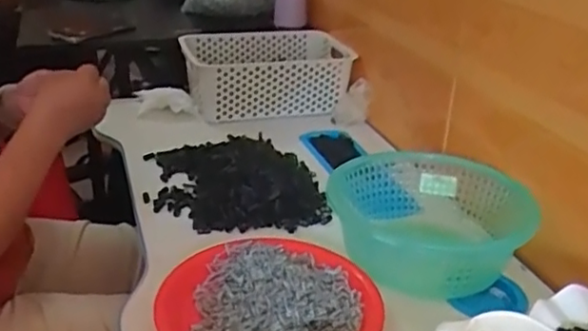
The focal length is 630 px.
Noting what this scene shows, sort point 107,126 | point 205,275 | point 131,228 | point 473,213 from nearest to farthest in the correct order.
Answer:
1. point 205,275
2. point 473,213
3. point 131,228
4. point 107,126

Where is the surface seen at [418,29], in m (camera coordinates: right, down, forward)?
(0.208, -0.229, 1.053)

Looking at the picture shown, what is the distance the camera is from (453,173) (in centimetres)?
83.5

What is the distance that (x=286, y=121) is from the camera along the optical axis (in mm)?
1155

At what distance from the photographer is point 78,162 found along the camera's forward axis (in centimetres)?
250.3

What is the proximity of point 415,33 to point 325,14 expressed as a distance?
0.292 m

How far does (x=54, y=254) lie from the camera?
1.005m

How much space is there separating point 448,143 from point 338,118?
266 millimetres

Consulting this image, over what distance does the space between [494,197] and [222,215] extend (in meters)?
0.346

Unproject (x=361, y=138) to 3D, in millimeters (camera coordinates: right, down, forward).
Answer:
(124, -50, 1161)

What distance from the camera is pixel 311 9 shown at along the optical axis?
1.330 metres

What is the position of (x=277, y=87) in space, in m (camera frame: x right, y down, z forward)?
(-0.029, -0.136, 1.102)

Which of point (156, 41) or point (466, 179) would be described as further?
point (156, 41)

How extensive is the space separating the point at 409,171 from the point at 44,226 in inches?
24.66

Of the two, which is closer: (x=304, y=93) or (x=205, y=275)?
(x=205, y=275)

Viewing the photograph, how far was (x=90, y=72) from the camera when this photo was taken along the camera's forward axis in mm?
828

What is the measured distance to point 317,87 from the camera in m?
1.125

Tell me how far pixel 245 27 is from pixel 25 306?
0.706m

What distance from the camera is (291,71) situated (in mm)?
1092

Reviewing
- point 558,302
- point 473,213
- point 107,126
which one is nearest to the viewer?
point 558,302

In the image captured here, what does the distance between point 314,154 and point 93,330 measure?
45.7 centimetres

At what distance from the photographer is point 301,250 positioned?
73.6 cm

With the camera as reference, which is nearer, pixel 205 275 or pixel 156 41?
pixel 205 275
